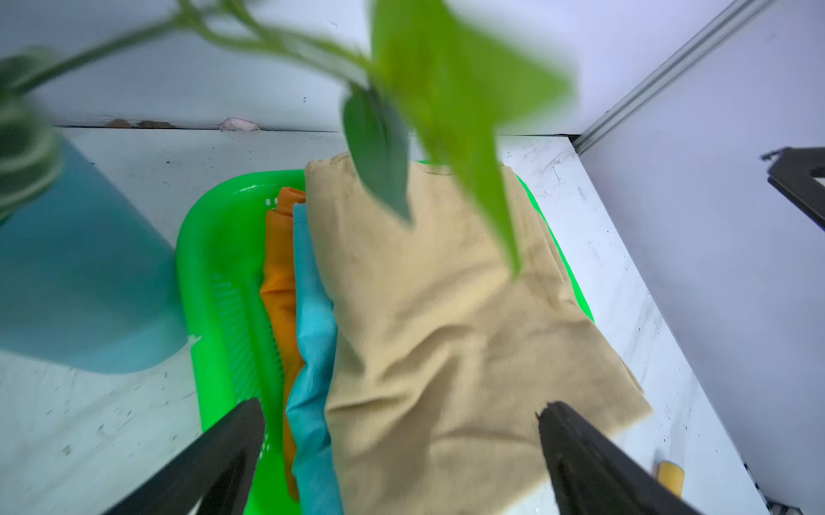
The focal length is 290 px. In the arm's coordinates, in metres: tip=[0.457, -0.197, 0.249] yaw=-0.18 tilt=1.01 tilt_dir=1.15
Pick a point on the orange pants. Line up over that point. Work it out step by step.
Orange pants: pixel (279, 289)
Where the gripper would land: (350, 418)
Error right in the image ≈ -0.063 m
Error up in the image ≈ 0.104 m
Image right, in the arm's axes = (cos(yaw), sin(yaw)) = (cos(-0.18), sin(-0.18)) = (0.984, -0.179)
Image up, in the arm's axes = (-sin(yaw), cos(yaw)) = (0.179, 0.984)
Move = error right × image right + error up × image up = -0.063 × (0.984, -0.179) + 0.104 × (0.179, 0.984) = (-0.043, 0.114) m
Goal = tip + move = (0.457, -0.197) + (-0.043, 0.114) = (0.414, -0.083) m
Length of the move = √((-0.043)² + 0.114²) = 0.122 m
Lined up to begin with (within 0.02 m)? 0.122 ≥ 0.02, so no
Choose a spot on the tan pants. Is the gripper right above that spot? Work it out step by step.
Tan pants: pixel (438, 334)
Where the gripper would land: (350, 418)
Error right in the image ≈ 0.062 m
Error up in the image ≈ 0.053 m
Image right, in the arm's axes = (cos(yaw), sin(yaw)) = (cos(-0.18), sin(-0.18)) = (0.984, -0.179)
Image up, in the arm's axes = (-sin(yaw), cos(yaw)) = (0.179, 0.984)
Move = error right × image right + error up × image up = 0.062 × (0.984, -0.179) + 0.053 × (0.179, 0.984) = (0.070, 0.041) m
Goal = tip + move = (0.457, -0.197) + (0.070, 0.041) = (0.527, -0.156) m
Length of the move = √(0.070² + 0.041²) = 0.081 m
Lined up (within 0.02 m)? 0.081 ≥ 0.02, so no
